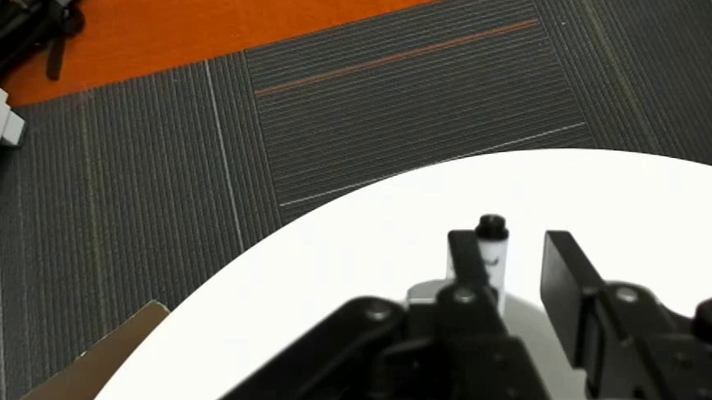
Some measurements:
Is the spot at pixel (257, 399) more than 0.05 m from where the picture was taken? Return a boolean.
True
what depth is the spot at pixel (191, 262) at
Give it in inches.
Maybe 41.7 in.
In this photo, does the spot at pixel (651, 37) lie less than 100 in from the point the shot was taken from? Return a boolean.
True
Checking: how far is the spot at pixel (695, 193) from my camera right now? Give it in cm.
It's about 32.7 cm away.
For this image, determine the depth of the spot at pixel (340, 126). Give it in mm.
Depth: 1130 mm.
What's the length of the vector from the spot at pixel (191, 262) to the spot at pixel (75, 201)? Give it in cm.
25.1 cm
